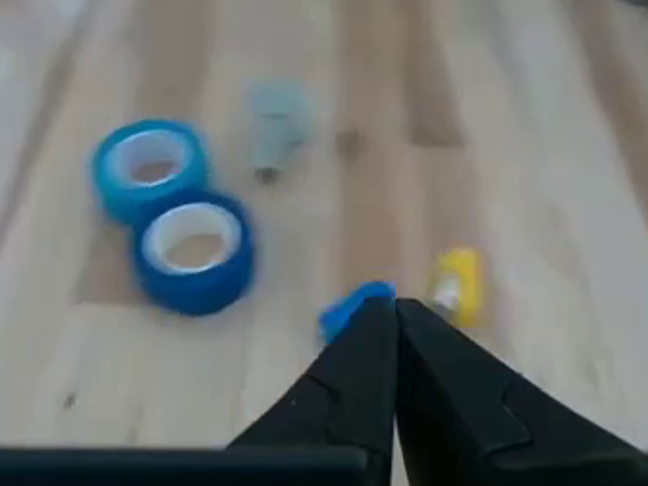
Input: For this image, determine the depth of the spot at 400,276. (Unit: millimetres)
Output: about 332 mm
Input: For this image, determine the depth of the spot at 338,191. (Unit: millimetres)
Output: about 367 mm
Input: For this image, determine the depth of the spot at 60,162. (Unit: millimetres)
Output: about 376 mm
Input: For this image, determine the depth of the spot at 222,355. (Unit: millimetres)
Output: about 304 mm
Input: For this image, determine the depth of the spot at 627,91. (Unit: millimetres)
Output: about 425 mm
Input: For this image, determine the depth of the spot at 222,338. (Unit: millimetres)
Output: about 309 mm
